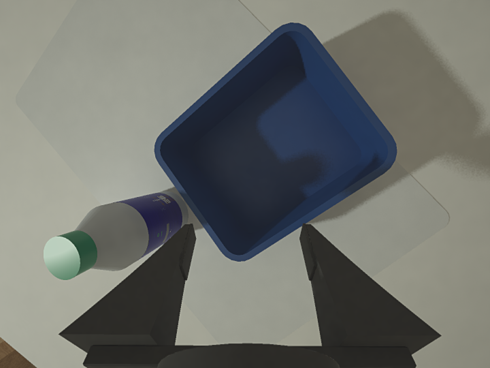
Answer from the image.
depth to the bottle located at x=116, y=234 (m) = 0.166
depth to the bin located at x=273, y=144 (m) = 0.230
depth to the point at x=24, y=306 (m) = 0.334
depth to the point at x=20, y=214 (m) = 0.318
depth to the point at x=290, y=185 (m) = 0.231
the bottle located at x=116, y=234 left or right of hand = left
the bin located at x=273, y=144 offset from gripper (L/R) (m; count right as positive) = +0.028
